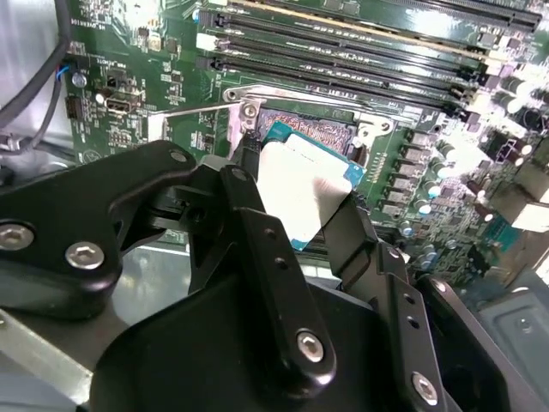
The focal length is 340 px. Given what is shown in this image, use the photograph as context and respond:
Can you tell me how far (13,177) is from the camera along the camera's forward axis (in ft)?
0.808

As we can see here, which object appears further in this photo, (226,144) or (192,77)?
(226,144)

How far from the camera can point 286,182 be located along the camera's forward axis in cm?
14.4

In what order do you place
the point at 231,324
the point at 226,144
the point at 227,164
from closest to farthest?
the point at 231,324
the point at 227,164
the point at 226,144

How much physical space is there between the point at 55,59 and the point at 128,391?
0.175m

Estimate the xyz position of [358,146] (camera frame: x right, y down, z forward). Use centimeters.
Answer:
(5.3, -3.6, 21.2)

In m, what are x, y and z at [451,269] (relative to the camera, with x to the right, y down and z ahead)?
(0.142, 0.052, 0.268)

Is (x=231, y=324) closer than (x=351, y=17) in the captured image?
Yes

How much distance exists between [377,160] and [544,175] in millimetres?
98

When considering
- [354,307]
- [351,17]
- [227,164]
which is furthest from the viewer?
[351,17]

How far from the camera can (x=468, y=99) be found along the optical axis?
0.183 meters

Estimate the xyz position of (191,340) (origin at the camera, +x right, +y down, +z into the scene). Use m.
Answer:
(-0.015, 0.024, 0.061)

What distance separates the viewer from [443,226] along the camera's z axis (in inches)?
9.68

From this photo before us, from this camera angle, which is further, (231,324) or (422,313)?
(422,313)

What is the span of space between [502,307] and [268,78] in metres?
0.205

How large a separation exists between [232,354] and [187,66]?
17.0 centimetres

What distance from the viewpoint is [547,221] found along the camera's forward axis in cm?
20.6

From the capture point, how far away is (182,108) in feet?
0.665

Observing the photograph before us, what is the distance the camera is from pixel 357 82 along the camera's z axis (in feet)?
0.626

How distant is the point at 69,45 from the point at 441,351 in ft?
0.688

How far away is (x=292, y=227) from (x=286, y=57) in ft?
0.308

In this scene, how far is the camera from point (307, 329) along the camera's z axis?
6.4 centimetres

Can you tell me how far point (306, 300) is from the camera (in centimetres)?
7.1
